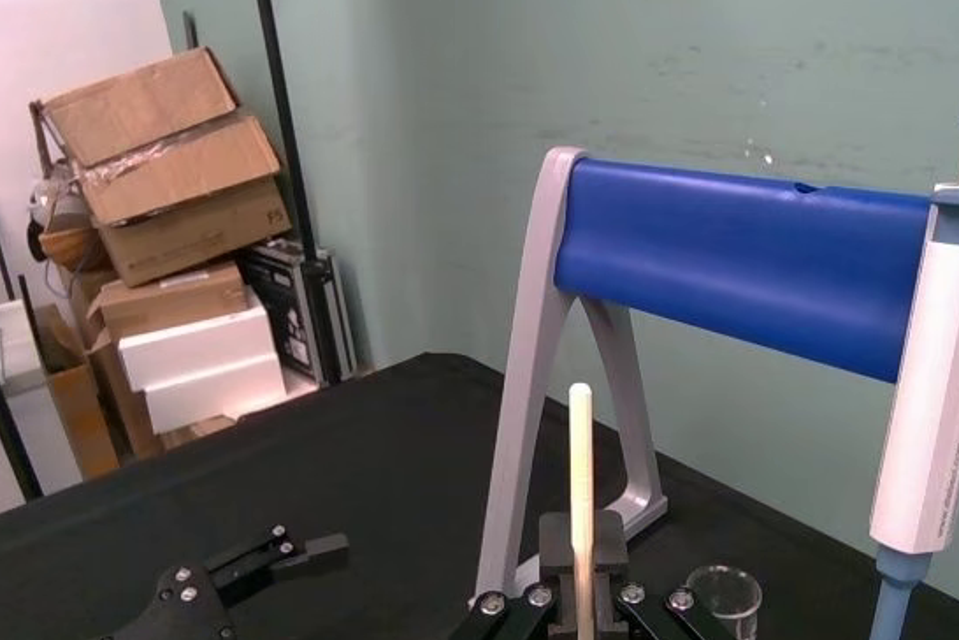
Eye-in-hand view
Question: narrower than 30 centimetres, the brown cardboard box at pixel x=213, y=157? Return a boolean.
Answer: True

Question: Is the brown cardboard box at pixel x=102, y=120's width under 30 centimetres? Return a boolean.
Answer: True

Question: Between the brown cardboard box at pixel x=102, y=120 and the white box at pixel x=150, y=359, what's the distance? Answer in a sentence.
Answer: A straight line from the brown cardboard box at pixel x=102, y=120 to the white box at pixel x=150, y=359 would be 52.6 centimetres long.

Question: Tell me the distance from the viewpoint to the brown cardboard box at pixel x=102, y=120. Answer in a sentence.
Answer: The photo places the brown cardboard box at pixel x=102, y=120 at a depth of 147.4 centimetres.

